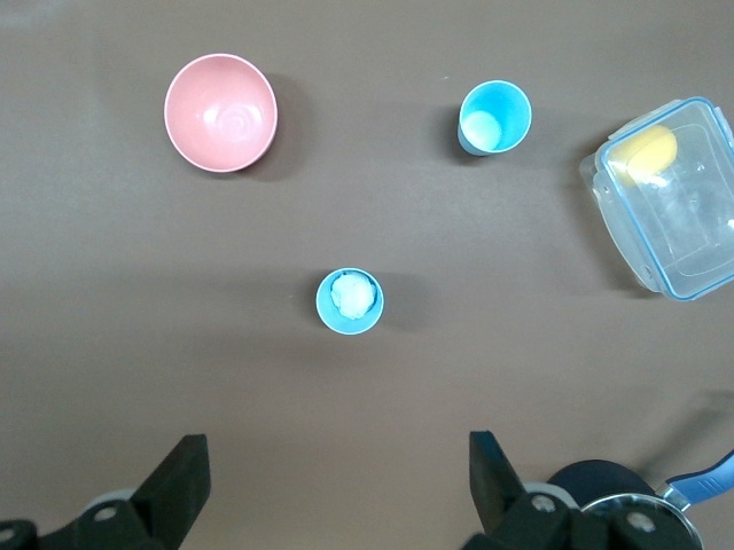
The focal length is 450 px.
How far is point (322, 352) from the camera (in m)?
0.592
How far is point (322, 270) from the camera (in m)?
0.581
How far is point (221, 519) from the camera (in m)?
0.623
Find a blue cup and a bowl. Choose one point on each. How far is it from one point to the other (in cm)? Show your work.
Blue cup: pixel (496, 115), depth ≈ 54.0 cm
Bowl: pixel (220, 109), depth ≈ 55.3 cm
Difference in the image plane ≈ 34.1 cm
Depth difference = 55.3 − 54.0 = 1.3 cm
Total distance = √(difference in the image plane² + depth difference²) = √(34.1² + 1.3²) = 34.1 cm
